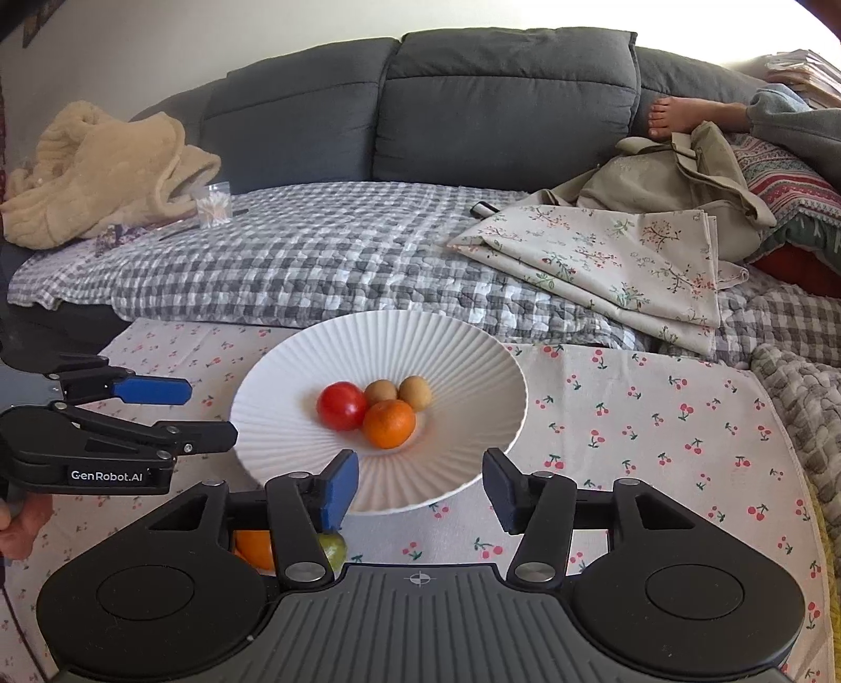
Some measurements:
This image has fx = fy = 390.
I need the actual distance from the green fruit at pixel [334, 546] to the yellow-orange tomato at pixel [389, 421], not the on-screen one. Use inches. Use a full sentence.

Going straight from the green fruit at pixel [334, 546] to the yellow-orange tomato at pixel [389, 421] covers 3.7 inches.

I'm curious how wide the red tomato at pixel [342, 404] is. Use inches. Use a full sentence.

Edge to edge, the red tomato at pixel [342, 404] spans 1.5 inches.

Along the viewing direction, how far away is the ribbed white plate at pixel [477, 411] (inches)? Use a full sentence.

The ribbed white plate at pixel [477, 411] appears at a camera distance of 10.9 inches.

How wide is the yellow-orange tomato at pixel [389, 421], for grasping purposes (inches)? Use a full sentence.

Edge to edge, the yellow-orange tomato at pixel [389, 421] spans 1.5 inches.

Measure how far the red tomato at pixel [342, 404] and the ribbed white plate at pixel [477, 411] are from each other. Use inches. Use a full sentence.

Between the red tomato at pixel [342, 404] and the ribbed white plate at pixel [477, 411], the distance is 3.8 inches.

